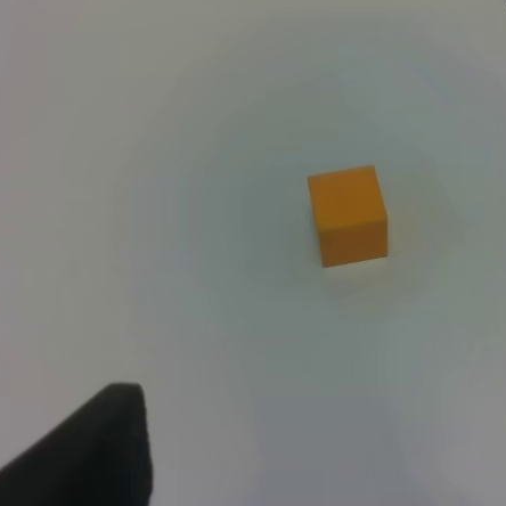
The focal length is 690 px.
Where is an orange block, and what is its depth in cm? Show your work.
Location: (350, 212)
Endpoints: (342, 171), (358, 261)
Span in pixels = √((358 − 342)² + (261 − 171)²) = 91 px
Real span ≈ 5.2 cm
Distance = focal length × real span / span in pixels = 690 × 5.2 / 91 = 39.4 cm
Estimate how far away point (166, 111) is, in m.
0.481
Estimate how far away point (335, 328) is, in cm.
37.9
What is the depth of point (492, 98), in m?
0.469
